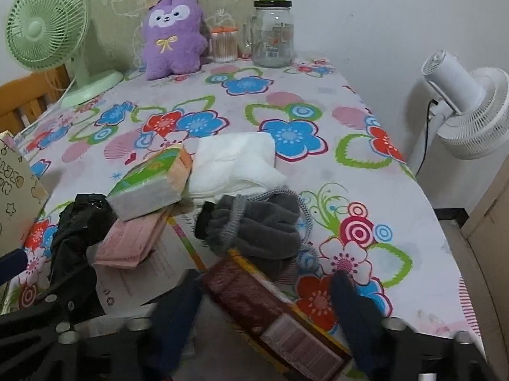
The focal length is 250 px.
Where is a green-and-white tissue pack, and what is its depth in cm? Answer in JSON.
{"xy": [153, 183], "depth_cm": 15.8}
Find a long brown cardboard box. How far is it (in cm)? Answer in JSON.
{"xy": [272, 323], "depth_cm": 9.3}
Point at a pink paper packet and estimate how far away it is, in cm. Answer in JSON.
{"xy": [132, 241], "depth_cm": 14.7}
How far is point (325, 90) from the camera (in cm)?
36.2
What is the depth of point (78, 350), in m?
0.06
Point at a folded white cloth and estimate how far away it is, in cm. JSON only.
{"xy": [235, 167], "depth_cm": 18.7}
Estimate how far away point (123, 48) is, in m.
0.48
